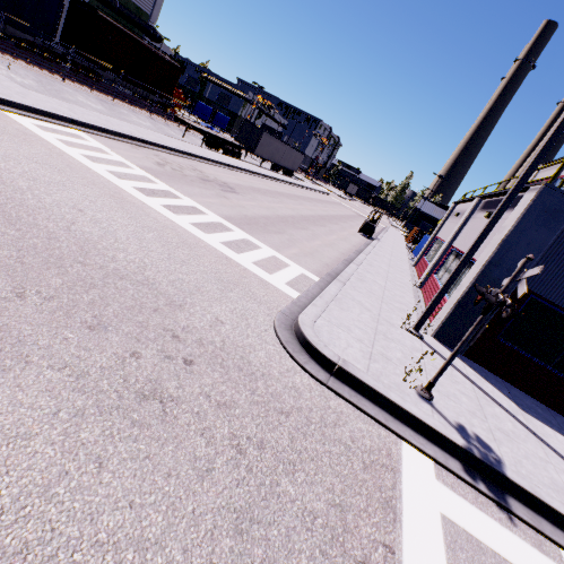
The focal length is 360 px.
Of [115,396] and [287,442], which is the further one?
[287,442]

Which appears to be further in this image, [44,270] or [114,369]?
[44,270]

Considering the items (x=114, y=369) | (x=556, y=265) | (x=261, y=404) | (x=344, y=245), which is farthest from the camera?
(x=344, y=245)

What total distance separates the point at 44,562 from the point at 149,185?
34.4ft

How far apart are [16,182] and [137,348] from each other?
4913 millimetres

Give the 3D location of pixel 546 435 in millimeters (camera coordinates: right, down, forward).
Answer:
(5735, 3326, 8079)

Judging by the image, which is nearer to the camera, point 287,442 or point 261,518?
point 261,518

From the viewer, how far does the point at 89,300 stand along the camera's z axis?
189 inches

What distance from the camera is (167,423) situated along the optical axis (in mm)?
3694

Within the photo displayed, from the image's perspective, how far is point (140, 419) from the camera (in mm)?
3566

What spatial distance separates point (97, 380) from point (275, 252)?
324 inches

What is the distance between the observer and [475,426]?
665 cm

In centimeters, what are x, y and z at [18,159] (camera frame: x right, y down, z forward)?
(-585, -272, 783)

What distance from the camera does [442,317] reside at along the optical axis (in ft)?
35.2

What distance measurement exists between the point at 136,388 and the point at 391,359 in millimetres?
5282

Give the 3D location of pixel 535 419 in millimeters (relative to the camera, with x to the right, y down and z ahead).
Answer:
(5888, 3199, 8649)

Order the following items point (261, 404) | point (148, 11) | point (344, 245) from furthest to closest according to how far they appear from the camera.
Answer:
point (148, 11) > point (344, 245) > point (261, 404)

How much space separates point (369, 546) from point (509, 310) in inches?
157

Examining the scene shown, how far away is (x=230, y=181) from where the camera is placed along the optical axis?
2031 cm

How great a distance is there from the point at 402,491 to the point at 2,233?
646cm

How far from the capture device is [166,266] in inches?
269

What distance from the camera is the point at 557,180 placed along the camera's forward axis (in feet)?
116

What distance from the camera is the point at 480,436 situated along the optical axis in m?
6.40
